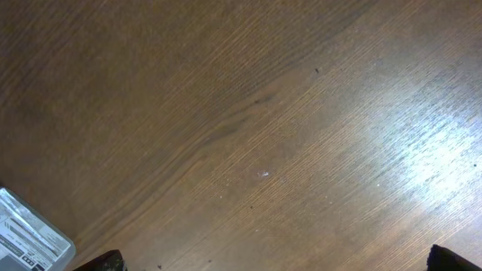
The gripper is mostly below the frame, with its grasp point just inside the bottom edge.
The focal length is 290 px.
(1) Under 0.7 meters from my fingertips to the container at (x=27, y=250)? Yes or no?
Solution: Yes.
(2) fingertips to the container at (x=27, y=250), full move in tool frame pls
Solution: Left: 0.231 meters, then down: 0.124 meters, then forward: 0.144 meters.
